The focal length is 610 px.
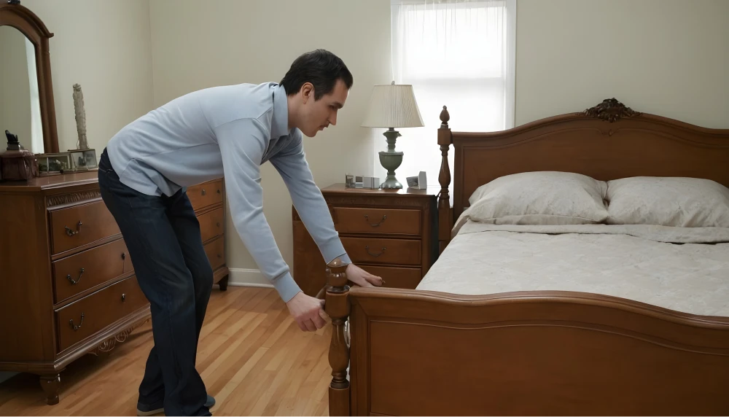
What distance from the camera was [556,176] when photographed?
124 inches

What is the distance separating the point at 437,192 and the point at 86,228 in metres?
1.90

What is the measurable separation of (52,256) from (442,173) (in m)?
2.03

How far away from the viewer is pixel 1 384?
8.51ft

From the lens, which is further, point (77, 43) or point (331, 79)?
point (77, 43)

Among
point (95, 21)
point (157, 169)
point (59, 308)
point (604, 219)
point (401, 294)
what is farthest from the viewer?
point (95, 21)

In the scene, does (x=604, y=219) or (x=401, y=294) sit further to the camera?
(x=604, y=219)

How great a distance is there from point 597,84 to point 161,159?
2.57 meters

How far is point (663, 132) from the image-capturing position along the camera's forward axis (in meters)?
3.28

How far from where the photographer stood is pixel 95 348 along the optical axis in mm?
2611

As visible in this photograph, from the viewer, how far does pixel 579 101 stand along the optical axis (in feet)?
11.4

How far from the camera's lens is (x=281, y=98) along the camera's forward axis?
171cm

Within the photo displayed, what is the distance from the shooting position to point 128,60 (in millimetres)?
3809

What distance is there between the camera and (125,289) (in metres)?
2.85

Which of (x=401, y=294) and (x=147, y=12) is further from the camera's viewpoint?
(x=147, y=12)

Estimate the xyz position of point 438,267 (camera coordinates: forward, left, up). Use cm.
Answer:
(221, -27, -21)

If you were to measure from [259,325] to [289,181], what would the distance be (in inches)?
61.3

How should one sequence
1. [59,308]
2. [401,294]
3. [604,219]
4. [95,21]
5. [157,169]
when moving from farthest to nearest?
[95,21]
[604,219]
[59,308]
[157,169]
[401,294]

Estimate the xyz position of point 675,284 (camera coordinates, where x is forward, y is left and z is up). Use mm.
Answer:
(1908, -976, -239)

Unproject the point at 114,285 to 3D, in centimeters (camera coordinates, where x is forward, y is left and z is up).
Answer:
(277, 114, -35)

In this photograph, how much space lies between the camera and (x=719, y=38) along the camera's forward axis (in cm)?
329

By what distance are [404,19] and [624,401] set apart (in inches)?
110

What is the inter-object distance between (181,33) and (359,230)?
1.84 meters
